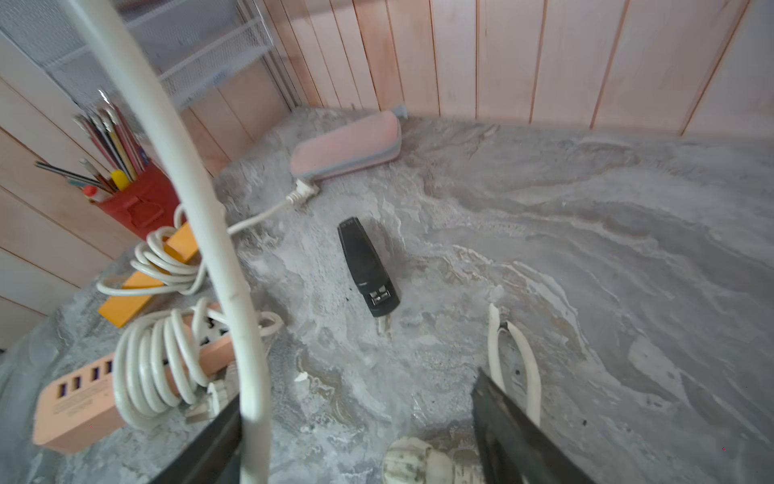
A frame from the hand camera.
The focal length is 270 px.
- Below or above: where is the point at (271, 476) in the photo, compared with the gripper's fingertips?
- In the photo, the point at (271, 476) is below the gripper's fingertips.
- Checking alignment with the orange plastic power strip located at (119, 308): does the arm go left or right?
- Hmm, left.
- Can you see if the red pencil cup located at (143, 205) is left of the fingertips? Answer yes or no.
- Yes.
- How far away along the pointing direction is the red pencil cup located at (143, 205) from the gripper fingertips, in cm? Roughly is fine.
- That'd be 30 centimeters.
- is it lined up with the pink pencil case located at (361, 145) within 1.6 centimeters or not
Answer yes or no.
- No.
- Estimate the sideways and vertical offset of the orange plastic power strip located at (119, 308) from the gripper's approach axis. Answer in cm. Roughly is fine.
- It's 30 centimeters to the left and 13 centimeters down in the gripper's frame.
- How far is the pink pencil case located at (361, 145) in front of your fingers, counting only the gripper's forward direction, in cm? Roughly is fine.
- 33 centimeters from the fingertips.
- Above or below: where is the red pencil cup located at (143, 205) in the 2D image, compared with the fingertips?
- In the 2D image, the red pencil cup located at (143, 205) is above the fingertips.
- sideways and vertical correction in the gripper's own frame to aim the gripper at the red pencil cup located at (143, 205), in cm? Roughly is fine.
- To center the red pencil cup located at (143, 205) on the tool axis, the gripper moves 33 centimeters to the left and 4 centimeters down.
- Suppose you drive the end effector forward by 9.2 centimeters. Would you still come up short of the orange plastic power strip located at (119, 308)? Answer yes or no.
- Yes.
